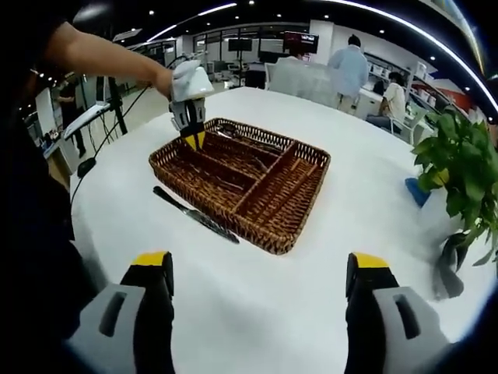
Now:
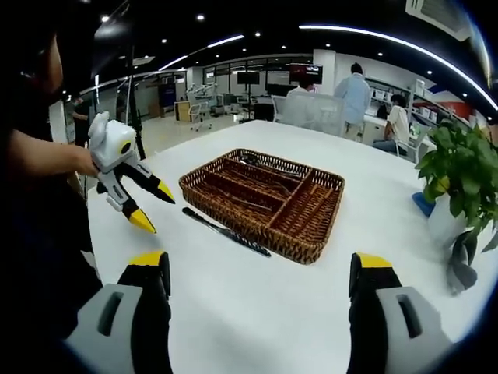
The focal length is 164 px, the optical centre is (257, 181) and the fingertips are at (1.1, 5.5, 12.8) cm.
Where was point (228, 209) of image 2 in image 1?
[193, 189]
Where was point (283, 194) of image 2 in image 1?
[260, 169]
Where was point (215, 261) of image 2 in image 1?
[181, 247]
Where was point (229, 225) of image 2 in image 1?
[197, 206]
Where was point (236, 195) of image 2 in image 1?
[207, 170]
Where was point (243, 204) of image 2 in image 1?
[214, 181]
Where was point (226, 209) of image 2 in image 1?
[191, 190]
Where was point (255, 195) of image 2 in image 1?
[227, 172]
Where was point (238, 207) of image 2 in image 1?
[209, 185]
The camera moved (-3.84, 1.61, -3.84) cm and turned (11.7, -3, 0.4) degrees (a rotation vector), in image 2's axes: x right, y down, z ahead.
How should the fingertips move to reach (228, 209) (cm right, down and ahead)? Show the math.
In image 1: (193, 189)
Lens distortion: too large to triangulate
Estimated depth ≈ 28.9 cm
Right of the camera ≈ -5.3 cm
Down from the camera ≈ 5.0 cm
Offset = (right, down, depth) − fingertips = (-5.3, 5.0, 28.9) − (1.1, 5.5, 12.8) = (-6.4, -0.5, 16.1) cm
Between the fingers? no
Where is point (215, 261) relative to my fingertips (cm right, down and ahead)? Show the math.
In image 1: (181, 247)
Lens distortion: too large to triangulate
Estimated depth ≈ 24.8 cm
Right of the camera ≈ -7.3 cm
Down from the camera ≈ 13.6 cm
Offset = (right, down, depth) − fingertips = (-7.3, 13.6, 24.8) − (1.1, 5.5, 12.8) = (-8.4, 8.1, 12.0) cm
Between the fingers? no
